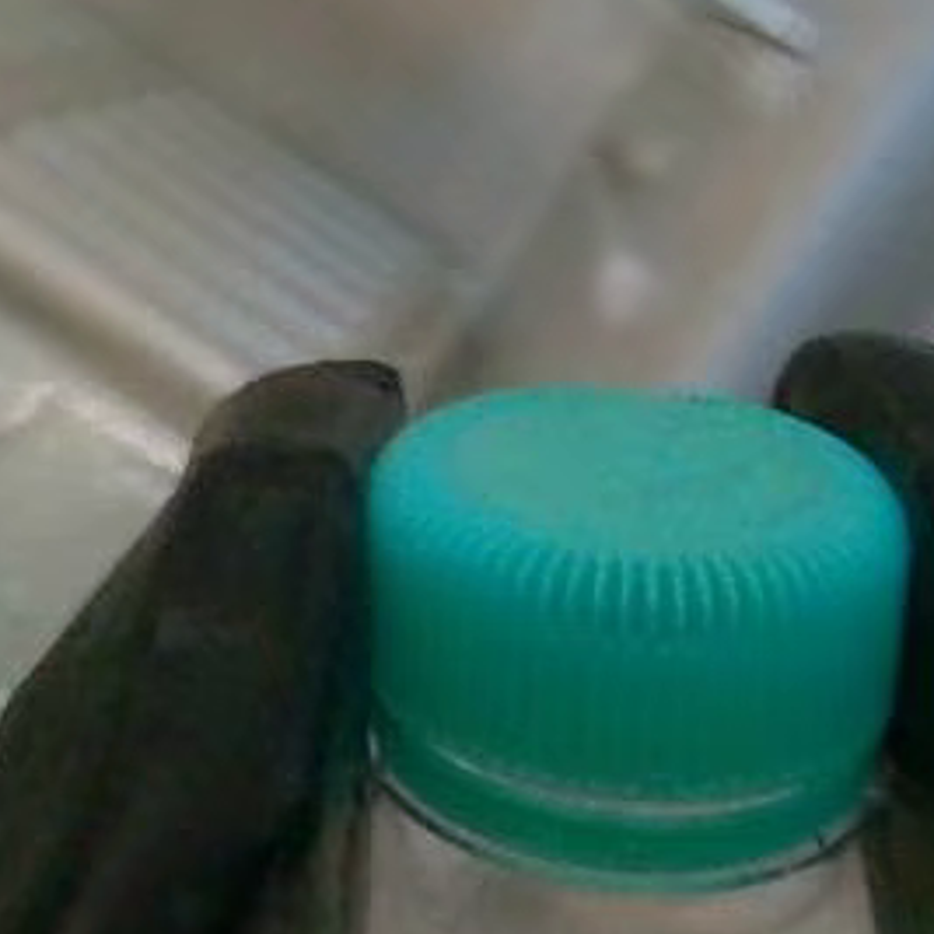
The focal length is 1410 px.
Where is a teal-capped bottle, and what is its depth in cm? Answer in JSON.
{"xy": [638, 578], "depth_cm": 6.9}
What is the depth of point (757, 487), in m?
0.08
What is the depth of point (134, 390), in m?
0.37
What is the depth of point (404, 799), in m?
0.08
